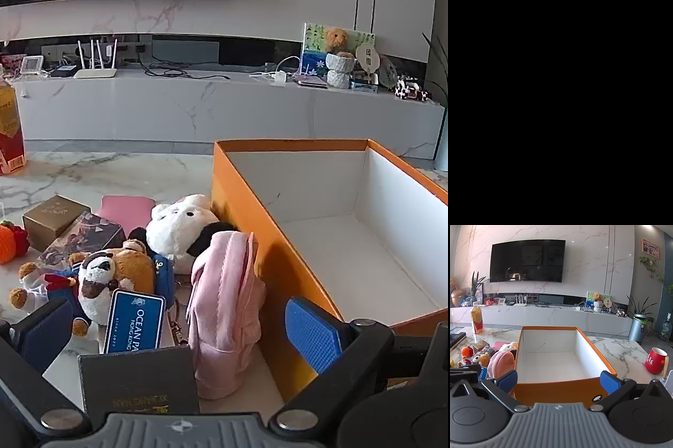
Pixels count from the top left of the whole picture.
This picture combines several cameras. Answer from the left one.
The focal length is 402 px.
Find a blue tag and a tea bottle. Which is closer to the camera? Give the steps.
Blue tag: at (134, 320), depth ≈ 27.4 cm
Tea bottle: at (1, 127), depth ≈ 57.1 cm
Compare the depths: 27.4 < 57.1
Closer: blue tag
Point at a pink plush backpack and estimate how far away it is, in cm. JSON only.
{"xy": [222, 305], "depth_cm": 23.6}
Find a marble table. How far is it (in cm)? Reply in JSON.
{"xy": [84, 170], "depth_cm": 62.8}
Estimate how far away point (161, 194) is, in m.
0.56
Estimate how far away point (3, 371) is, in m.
0.07
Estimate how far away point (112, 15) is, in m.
1.79
